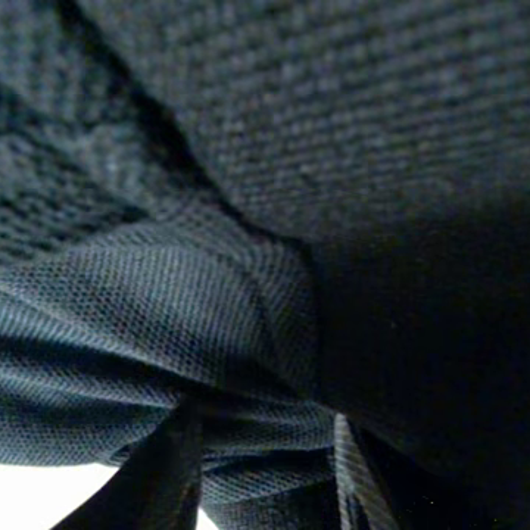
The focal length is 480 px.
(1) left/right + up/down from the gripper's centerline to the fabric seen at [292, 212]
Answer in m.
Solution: right: 0.004, up: 0.047
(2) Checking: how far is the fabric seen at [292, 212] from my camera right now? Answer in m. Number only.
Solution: 0.076
